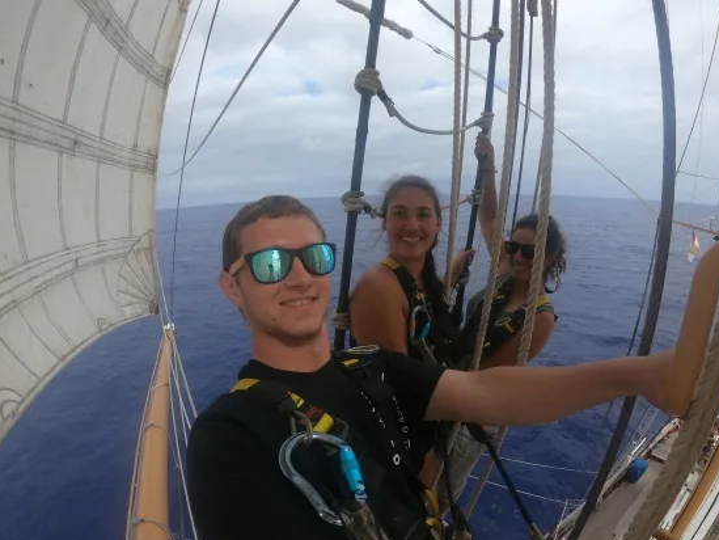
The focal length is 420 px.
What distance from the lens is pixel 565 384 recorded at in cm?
139

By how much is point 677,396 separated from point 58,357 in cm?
344

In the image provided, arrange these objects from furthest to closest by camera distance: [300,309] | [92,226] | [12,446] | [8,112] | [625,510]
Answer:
[12,446] → [625,510] → [92,226] → [8,112] → [300,309]

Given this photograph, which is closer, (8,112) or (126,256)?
(8,112)

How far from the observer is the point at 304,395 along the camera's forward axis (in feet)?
4.93

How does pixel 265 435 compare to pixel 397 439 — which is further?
pixel 397 439

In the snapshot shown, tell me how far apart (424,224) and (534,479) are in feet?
25.9

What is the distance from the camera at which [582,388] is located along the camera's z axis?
135 cm

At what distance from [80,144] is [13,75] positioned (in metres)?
1.47

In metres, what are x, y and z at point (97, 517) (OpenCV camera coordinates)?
(-4.06, 3.83, 6.74)

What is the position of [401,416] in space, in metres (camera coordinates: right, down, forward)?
(0.17, 0.59, 1.72)

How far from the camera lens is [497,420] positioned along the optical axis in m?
1.59

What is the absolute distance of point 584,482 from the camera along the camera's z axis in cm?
828

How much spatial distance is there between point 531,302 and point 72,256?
3.48m

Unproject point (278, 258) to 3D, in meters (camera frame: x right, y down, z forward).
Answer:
(-0.30, -0.04, 1.57)

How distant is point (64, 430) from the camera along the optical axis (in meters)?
9.19

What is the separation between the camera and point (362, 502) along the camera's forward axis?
45.5 inches

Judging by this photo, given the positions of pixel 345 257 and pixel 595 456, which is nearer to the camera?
pixel 345 257

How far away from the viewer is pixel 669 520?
5.94m

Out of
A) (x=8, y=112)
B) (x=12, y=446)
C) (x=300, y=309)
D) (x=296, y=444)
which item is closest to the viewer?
(x=296, y=444)

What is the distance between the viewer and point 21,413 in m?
2.38

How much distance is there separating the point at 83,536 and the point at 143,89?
6322 mm

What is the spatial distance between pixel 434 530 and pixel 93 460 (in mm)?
8803
